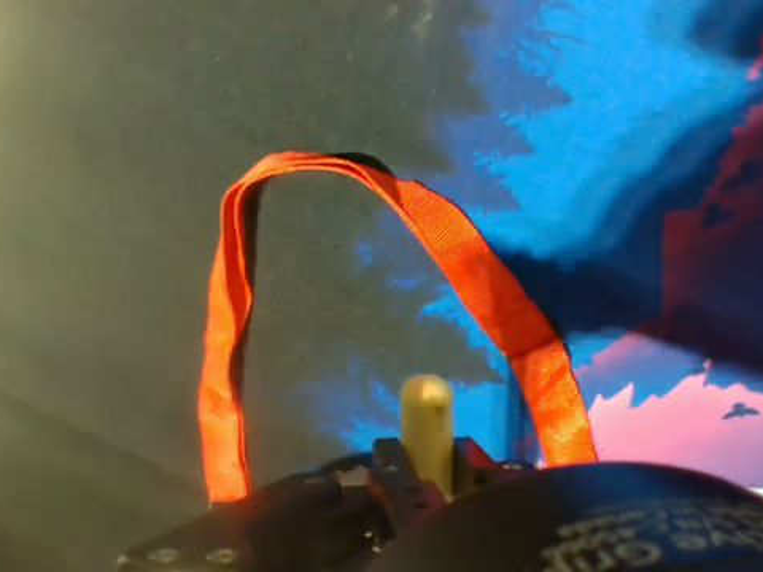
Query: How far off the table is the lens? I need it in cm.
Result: 32.9
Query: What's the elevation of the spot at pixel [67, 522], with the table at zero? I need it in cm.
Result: 0.0
